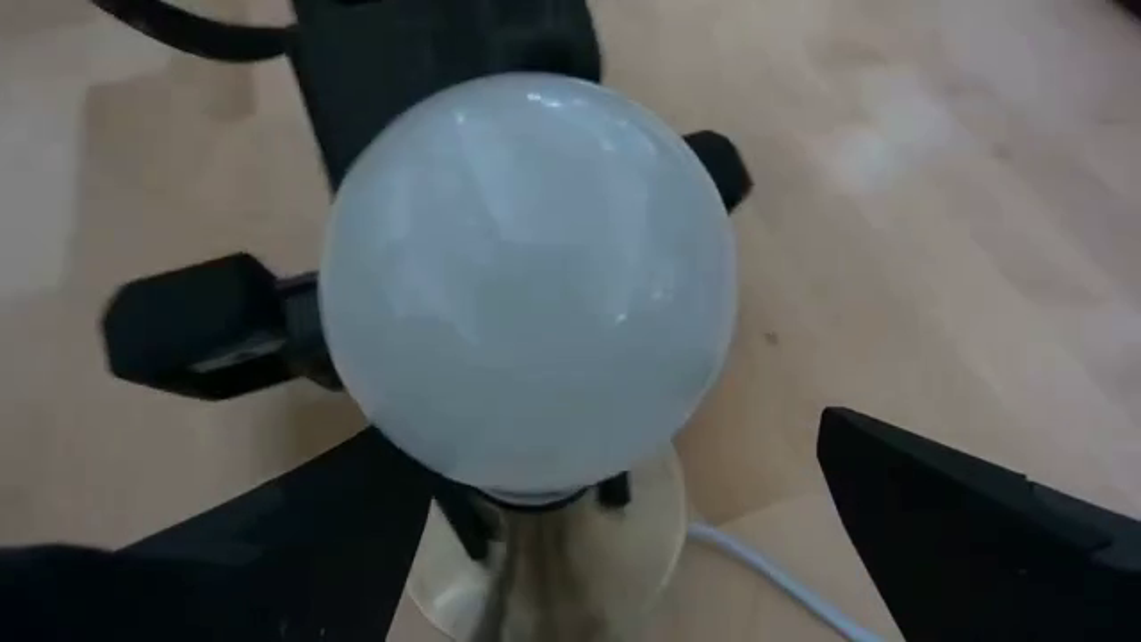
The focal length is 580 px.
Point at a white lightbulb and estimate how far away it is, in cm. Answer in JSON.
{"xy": [528, 282], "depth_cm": 7.2}
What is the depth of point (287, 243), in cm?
26.0
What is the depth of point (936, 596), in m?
0.077
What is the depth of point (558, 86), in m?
0.078
